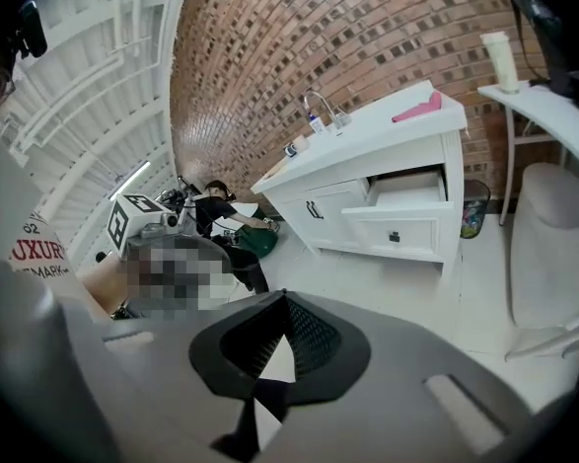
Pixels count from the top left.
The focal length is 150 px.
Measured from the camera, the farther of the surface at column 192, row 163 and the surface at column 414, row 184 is the surface at column 192, row 163.
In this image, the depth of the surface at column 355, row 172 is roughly 49.9 centimeters.
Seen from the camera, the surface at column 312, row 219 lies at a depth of 90.1 centimeters.
